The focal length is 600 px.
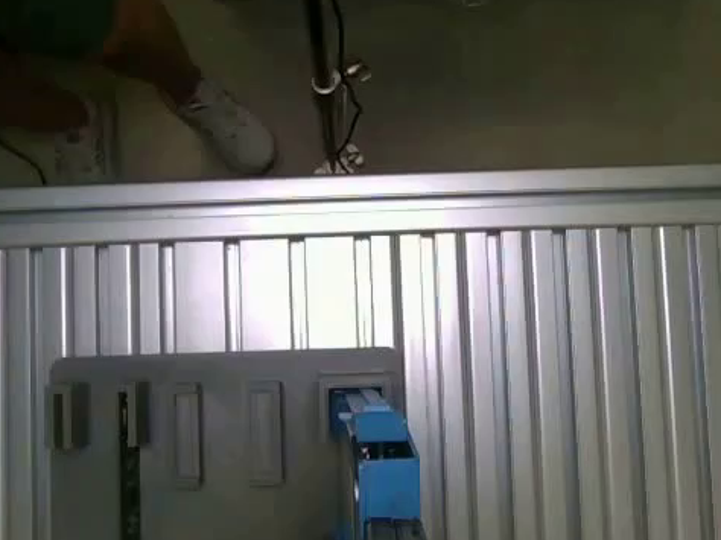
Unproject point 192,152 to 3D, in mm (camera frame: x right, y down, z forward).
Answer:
(-336, -232, 1199)

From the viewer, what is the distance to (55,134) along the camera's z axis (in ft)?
3.645

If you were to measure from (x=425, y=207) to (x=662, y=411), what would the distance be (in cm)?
18.6

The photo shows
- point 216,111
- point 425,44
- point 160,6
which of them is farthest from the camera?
point 425,44

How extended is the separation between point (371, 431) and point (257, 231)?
0.188 metres

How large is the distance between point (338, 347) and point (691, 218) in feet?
0.744

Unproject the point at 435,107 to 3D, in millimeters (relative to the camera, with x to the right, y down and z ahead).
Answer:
(148, -319, 1202)

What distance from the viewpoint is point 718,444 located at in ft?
1.157

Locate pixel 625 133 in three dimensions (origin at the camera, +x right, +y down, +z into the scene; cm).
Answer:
(52.6, -27.1, 121.1)

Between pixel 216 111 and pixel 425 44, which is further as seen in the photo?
pixel 425 44

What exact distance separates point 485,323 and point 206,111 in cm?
89.7

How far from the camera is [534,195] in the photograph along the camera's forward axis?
366 mm

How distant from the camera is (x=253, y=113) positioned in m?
1.207

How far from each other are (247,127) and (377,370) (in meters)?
0.898

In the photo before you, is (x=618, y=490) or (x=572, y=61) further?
(x=572, y=61)

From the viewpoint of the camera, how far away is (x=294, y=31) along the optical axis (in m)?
1.234

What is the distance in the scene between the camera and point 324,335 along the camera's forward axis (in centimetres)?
35.2

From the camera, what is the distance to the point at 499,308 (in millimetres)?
358

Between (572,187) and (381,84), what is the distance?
903 mm

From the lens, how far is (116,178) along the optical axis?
1178mm

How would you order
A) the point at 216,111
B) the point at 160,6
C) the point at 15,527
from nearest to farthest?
the point at 15,527 → the point at 160,6 → the point at 216,111

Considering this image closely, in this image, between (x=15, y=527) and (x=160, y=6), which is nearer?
(x=15, y=527)

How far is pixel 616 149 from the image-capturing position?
47.48 inches
